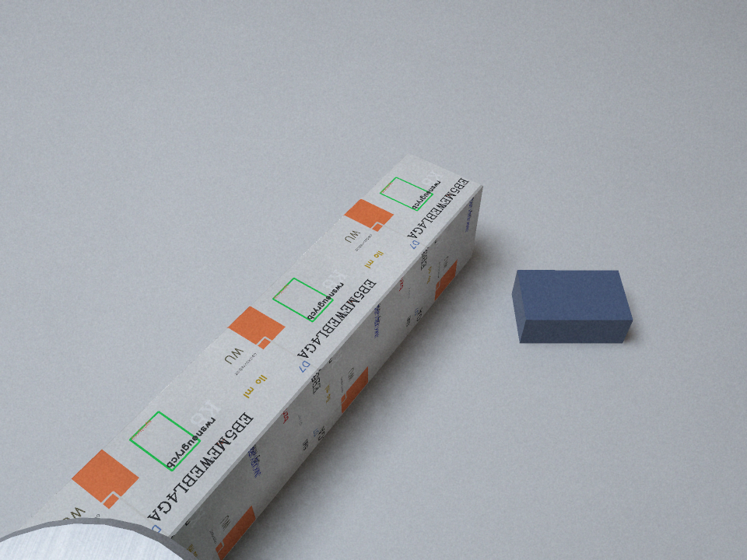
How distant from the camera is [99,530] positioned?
0.132 metres

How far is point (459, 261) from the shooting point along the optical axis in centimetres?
31.3

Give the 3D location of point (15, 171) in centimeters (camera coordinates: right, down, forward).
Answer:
(-18.2, -5.5, 36.4)

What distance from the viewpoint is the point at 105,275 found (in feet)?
1.046

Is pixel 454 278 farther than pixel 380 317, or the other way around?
pixel 454 278

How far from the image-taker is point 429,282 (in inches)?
11.44

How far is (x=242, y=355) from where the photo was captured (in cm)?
23.8

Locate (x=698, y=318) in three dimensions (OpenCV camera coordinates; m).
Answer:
(0.138, 0.016, 0.305)

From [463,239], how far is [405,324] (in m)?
0.046

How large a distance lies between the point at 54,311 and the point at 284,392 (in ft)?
0.440

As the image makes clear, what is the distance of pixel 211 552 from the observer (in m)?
0.226

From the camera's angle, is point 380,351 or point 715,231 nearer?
point 380,351

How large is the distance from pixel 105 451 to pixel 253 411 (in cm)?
4.5

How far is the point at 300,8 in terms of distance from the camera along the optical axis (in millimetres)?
471

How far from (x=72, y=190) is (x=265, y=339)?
17.2 centimetres

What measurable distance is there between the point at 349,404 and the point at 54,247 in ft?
0.527

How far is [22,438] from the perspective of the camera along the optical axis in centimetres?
26.6

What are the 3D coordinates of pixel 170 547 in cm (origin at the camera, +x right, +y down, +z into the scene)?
(-3.7, 4.9, 13.0)

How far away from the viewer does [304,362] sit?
23.6 cm

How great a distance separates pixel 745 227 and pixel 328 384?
0.222 meters

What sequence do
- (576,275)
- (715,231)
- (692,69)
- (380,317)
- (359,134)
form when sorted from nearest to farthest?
(380,317), (576,275), (715,231), (359,134), (692,69)

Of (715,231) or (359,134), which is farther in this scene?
(359,134)

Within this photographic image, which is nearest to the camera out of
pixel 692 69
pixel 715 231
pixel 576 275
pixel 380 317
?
pixel 380 317
